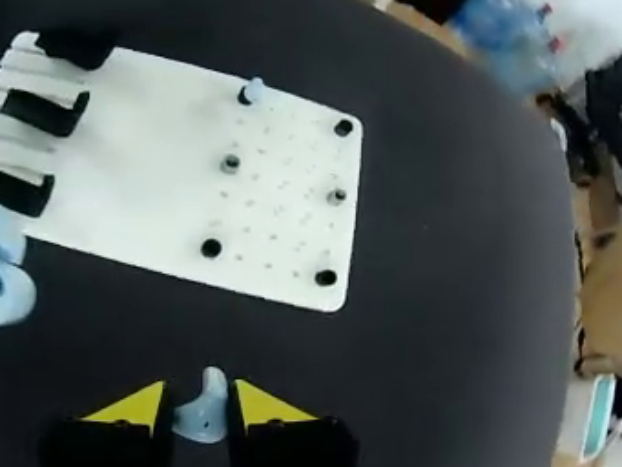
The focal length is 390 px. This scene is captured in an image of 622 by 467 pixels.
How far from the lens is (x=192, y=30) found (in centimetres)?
28.3

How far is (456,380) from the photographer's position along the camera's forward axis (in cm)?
30.3

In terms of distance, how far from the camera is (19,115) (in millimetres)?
188

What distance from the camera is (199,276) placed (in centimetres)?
23.4

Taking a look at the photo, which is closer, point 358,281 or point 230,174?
point 230,174

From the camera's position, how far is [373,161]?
31.4 cm

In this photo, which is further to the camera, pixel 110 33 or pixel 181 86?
pixel 181 86

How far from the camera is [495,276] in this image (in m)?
0.346

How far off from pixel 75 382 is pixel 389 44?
1.344 feet

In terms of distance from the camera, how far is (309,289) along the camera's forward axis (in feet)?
0.855

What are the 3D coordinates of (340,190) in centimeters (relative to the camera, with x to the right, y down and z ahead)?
(2.1, -3.0, 27.6)

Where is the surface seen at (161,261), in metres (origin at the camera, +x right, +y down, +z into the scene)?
(-0.092, 0.018, 0.227)

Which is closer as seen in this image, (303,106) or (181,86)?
(181,86)

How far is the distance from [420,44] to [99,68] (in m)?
0.334

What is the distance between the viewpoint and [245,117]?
0.892 feet

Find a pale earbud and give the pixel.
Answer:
(201, 416)

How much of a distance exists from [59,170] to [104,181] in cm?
3.3

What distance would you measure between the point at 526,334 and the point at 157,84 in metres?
0.412
